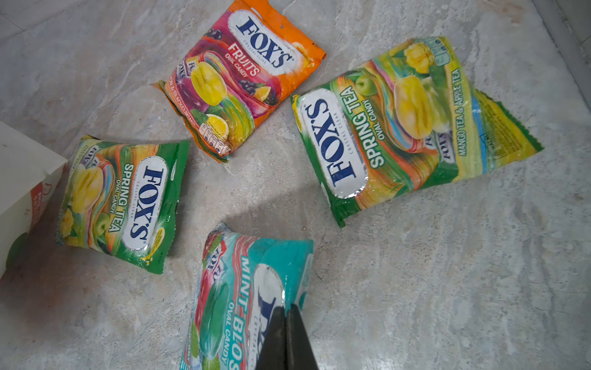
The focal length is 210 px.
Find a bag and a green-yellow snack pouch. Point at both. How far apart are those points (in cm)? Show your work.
Bag: at (253, 58), depth ~ 23.4 cm
Green-yellow snack pouch: at (401, 130), depth ~ 17.2 cm
Difference in the image plane ~ 16.3 cm
Depth difference = 23.4 - 17.2 = 6.2 cm
Distance = sqrt(difference in the image plane**2 + depth difference**2) = sqrt(16.3**2 + 6.2**2) = 17.4 cm
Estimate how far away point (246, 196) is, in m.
0.230
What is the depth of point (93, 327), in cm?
24.0
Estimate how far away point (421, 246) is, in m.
0.183
